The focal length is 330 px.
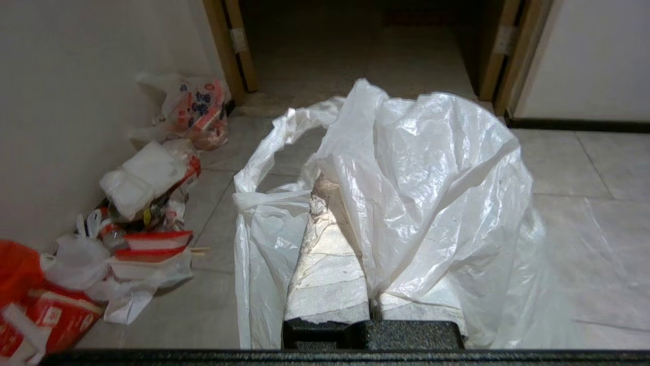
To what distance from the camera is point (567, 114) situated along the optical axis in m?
1.192

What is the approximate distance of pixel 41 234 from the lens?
88.7 cm

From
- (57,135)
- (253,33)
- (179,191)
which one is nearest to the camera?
(57,135)

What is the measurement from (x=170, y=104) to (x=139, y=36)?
0.870 feet

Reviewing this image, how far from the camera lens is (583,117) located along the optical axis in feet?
3.901

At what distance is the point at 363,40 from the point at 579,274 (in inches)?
68.52

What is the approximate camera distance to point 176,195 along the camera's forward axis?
1069mm

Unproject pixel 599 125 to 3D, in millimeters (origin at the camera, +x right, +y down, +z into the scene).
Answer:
(1008, -215, 1197)

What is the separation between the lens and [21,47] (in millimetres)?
806

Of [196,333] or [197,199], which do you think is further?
[197,199]

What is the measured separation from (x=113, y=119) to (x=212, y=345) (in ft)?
2.690

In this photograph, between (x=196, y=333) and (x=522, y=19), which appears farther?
(x=522, y=19)

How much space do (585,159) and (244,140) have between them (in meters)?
1.242

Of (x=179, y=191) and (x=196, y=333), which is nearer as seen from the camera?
(x=196, y=333)

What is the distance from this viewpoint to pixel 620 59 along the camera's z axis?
1046mm

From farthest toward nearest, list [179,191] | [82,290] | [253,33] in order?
[253,33]
[179,191]
[82,290]

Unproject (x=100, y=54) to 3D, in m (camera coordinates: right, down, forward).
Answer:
(-0.710, -0.406, 1.026)

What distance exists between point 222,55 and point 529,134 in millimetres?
1266

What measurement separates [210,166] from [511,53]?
47.33 inches

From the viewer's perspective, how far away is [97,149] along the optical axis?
1040 mm

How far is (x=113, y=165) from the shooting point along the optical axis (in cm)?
110.6

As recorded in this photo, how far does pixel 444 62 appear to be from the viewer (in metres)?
1.748

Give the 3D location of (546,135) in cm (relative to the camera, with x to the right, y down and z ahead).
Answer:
(81.4, -17.7, 120.6)
